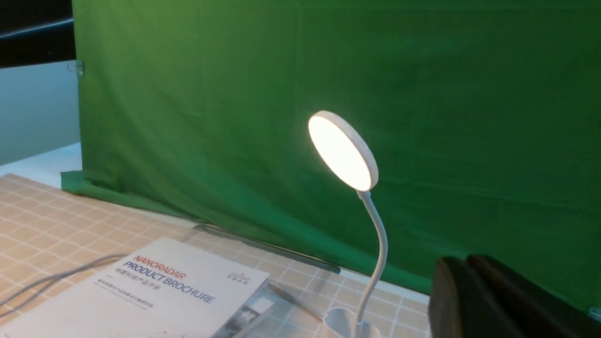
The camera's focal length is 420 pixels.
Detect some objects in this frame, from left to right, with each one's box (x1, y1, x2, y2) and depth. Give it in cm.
1. white product brochure: [0, 238, 269, 338], 57.4 cm
2. green cloth: [63, 0, 601, 310], 58.7 cm
3. grey cable: [269, 283, 324, 322], 64.8 cm
4. white desk lamp: [308, 111, 388, 338], 36.3 cm

